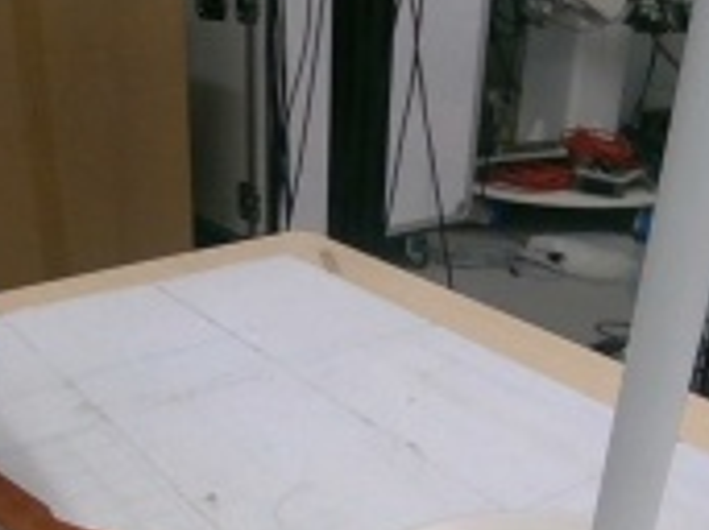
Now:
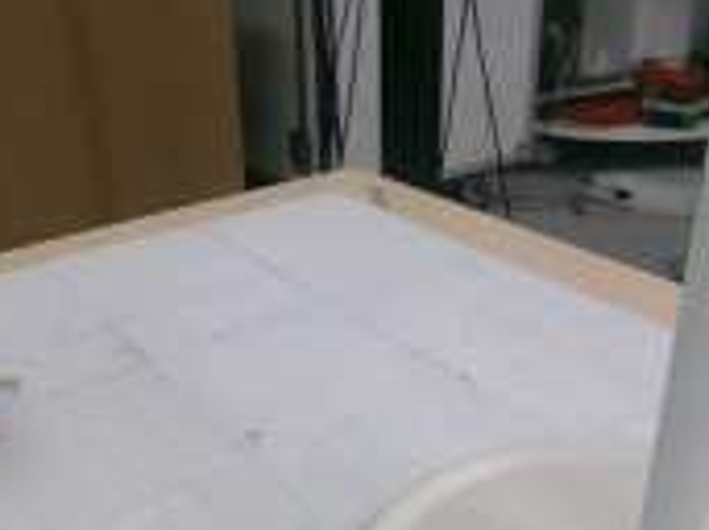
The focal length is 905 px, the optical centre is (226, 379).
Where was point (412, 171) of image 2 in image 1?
[359, 232]
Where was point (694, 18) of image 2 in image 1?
[624, 93]
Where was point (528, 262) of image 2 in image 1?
[472, 333]
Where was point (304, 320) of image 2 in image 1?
[259, 383]
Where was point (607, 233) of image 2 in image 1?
[542, 298]
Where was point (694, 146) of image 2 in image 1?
[624, 212]
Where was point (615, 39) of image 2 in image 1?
[551, 109]
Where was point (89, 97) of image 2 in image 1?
[41, 141]
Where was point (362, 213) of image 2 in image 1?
[313, 277]
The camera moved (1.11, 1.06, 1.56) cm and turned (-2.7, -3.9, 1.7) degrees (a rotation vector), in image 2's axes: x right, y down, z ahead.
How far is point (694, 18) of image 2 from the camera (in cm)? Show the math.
Match in image 1: (624, 93)
Lens distortion: small
Corrected for the turn = (624, 93) rotated by (2.7, 3.9, -1.7) degrees = (698, 22)
Parallax in x = 698 - 694 = 4 px, too small to triangulate
Depth by eye: about 346.3 cm
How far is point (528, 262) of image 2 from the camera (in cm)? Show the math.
Match in image 1: (472, 333)
Lens distortion: small
Corrected for the turn = (472, 333) rotated by (2.7, 3.9, -1.7) degrees = (538, 280)
Parallax in y = 280 - 262 = 18 px
Pixels from centre = 280 - 379 = -99 px
Depth = (focal length * move down - pixels from centre * move ahead) / parallax = (905 * 1.06 - (-99) * 1.56) / 18 = (959.3 - (-154.44)) / 18 = 1113.74 / 18 = 61.9 cm
